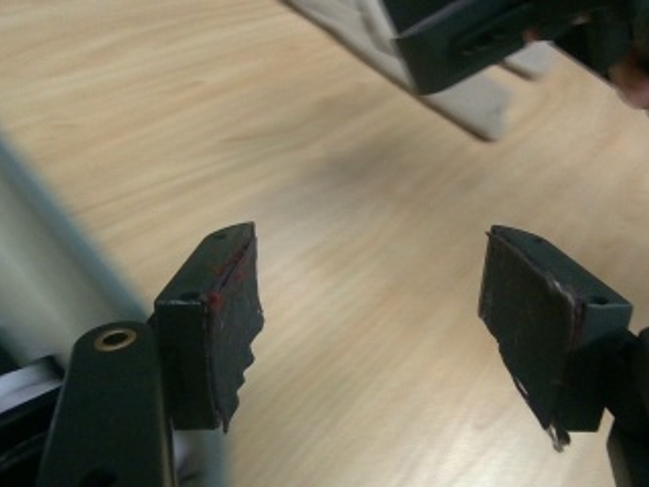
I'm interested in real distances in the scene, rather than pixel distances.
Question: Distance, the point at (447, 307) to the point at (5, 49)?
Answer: I'd say 333 mm.

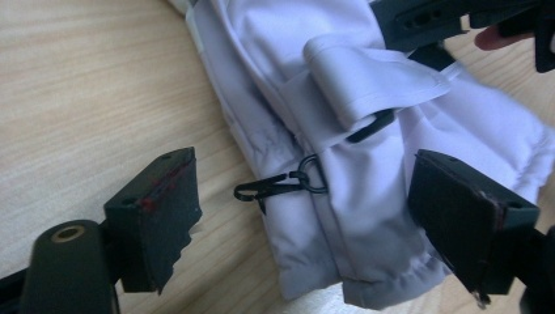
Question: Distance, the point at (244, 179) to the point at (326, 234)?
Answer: I'd say 48 mm.

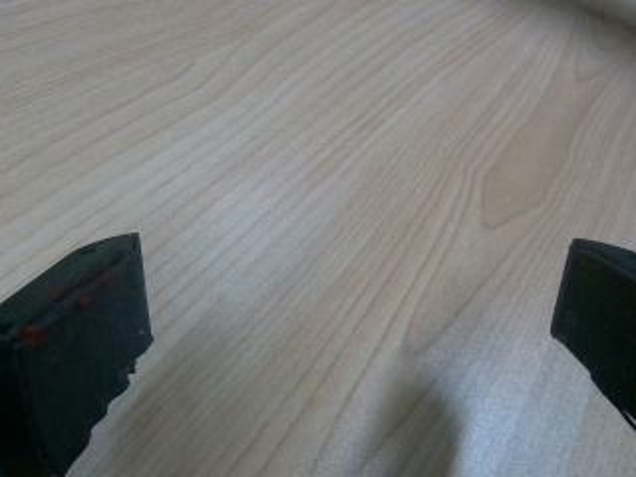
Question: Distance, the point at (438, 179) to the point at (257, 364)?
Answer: I'd say 96 mm.

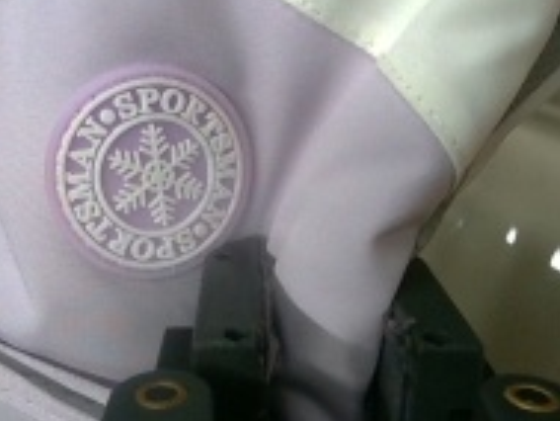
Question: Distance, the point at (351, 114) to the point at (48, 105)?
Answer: I'd say 39 mm.

